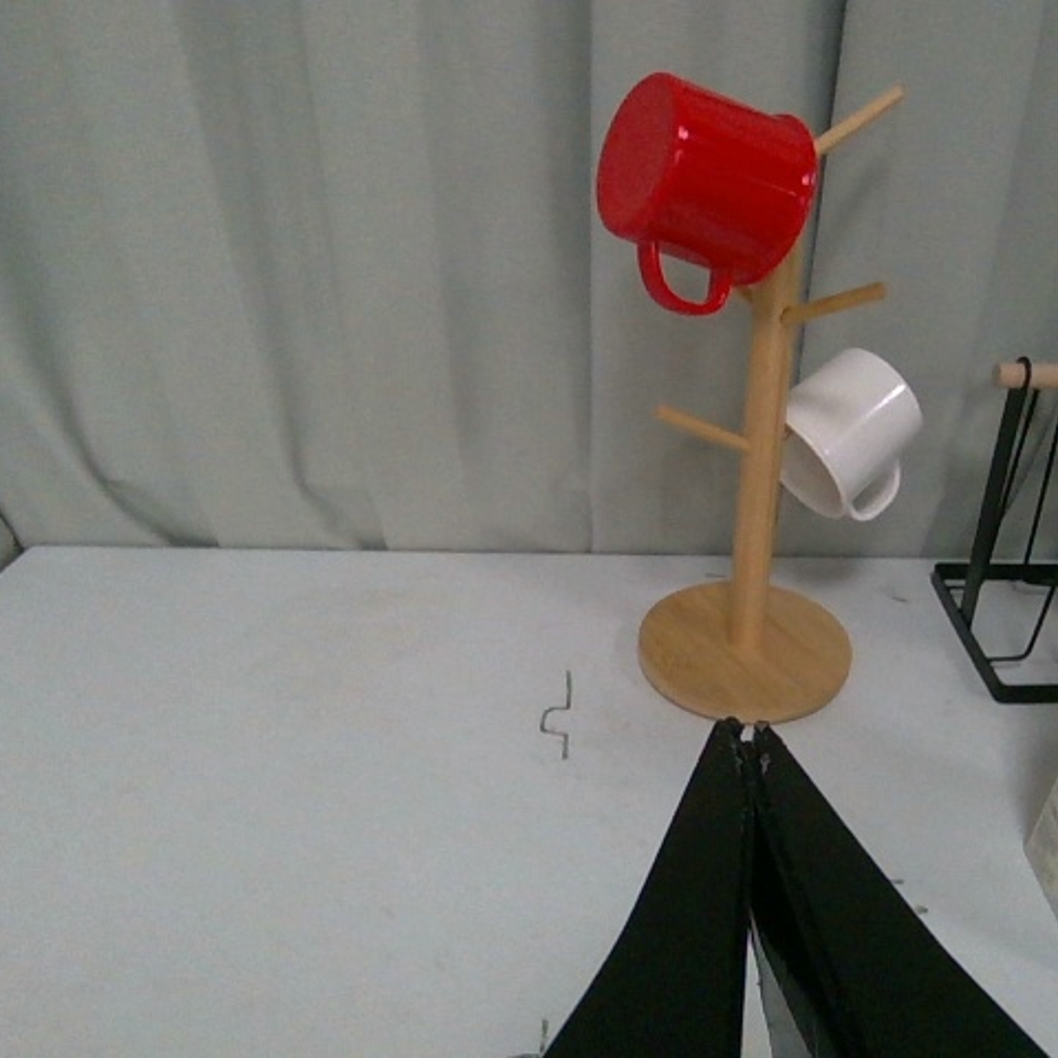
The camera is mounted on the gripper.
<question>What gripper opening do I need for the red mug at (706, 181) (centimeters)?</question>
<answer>8.6 centimeters</answer>
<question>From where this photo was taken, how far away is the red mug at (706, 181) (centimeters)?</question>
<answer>33.6 centimeters</answer>
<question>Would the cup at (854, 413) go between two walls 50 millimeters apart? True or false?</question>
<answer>false</answer>
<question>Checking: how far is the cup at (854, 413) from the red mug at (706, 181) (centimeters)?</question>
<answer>16.0 centimeters</answer>
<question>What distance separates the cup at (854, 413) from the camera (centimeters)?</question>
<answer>45.2 centimeters</answer>
